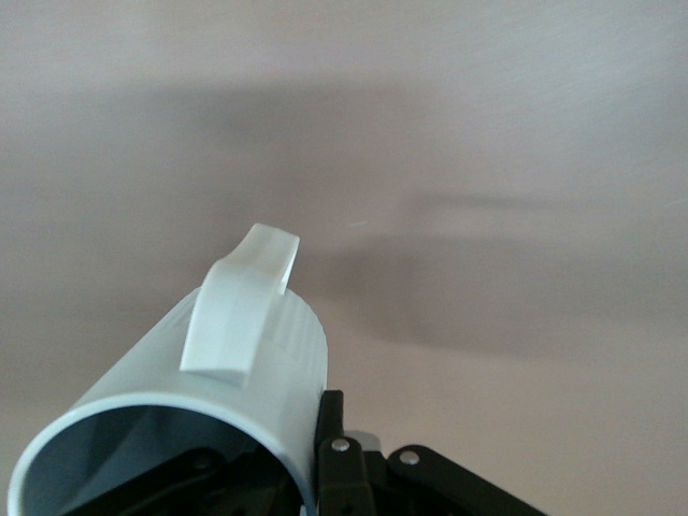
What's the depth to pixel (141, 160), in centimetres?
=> Its depth is about 28.0 cm.
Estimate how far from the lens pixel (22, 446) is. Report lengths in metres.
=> The camera is 0.410 m from pixel (22, 446).
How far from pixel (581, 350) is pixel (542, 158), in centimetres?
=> Around 13.8 cm.
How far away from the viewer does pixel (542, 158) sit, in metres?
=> It's roughly 0.240 m from the lens.
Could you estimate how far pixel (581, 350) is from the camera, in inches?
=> Estimated at 11.2 in.
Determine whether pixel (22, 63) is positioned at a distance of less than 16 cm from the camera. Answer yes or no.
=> no
